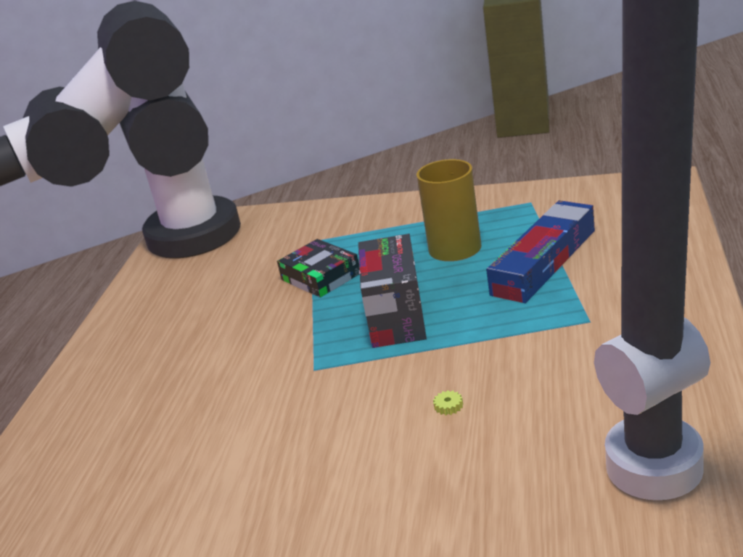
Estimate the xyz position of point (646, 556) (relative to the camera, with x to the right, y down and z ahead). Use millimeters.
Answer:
(224, 226, 786)

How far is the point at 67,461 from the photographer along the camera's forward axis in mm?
1025

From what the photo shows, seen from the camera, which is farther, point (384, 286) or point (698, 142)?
point (698, 142)

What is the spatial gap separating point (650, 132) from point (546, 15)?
3422 millimetres

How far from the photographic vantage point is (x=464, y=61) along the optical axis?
3847mm

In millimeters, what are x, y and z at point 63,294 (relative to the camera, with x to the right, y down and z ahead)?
(-1031, 52, 3239)

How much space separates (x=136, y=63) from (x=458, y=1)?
2.673 m

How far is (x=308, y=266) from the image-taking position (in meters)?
1.246

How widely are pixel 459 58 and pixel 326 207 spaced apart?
8.278ft

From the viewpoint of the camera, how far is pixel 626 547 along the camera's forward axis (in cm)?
79.8

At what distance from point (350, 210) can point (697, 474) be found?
73.6 cm

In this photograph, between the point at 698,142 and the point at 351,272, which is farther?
the point at 698,142

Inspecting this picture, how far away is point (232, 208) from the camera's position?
1435 mm

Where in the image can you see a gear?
(448,402)

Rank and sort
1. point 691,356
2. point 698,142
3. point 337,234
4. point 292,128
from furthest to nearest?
point 292,128 → point 698,142 → point 337,234 → point 691,356

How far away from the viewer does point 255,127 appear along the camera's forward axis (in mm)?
3600

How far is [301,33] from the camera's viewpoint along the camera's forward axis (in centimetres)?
352.7

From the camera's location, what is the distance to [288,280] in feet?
4.185
